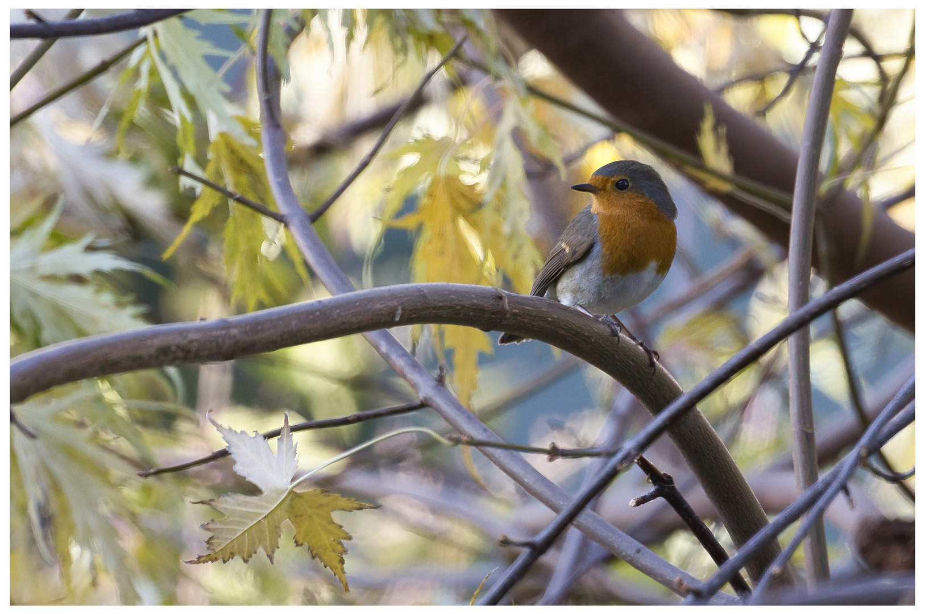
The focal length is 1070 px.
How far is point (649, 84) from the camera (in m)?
0.886
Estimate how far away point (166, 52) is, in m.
0.683
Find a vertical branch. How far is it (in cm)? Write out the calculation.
Location: (801, 277)
Edges: (811, 578), (838, 9)
Span in pixels = √((838 - 811)² + (578 - 9)²) = 570 px
True span ≈ 34.0 cm
Distance = focal length × true span / span in pixels = 1070 × 34.0 / 570 = 63.8 cm
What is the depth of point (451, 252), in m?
0.748
